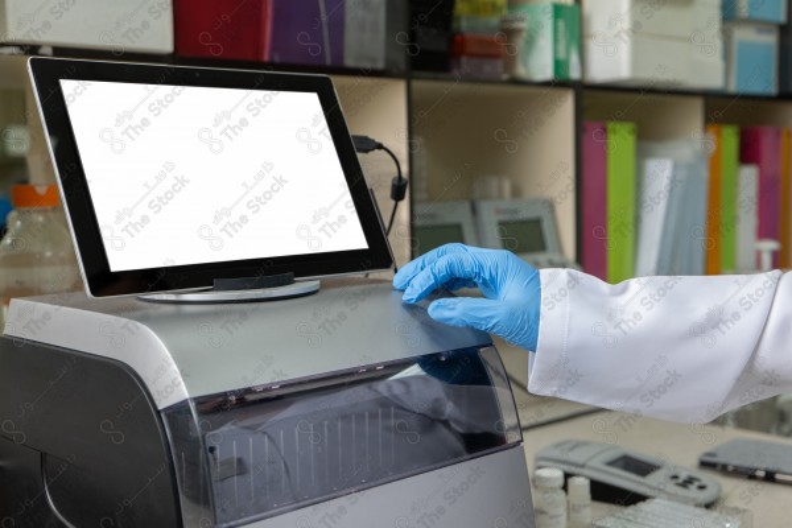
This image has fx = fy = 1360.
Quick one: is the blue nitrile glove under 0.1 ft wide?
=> no
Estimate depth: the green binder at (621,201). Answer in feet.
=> about 7.6 ft
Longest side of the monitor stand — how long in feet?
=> about 0.6 ft
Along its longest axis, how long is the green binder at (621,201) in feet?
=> about 0.9 ft
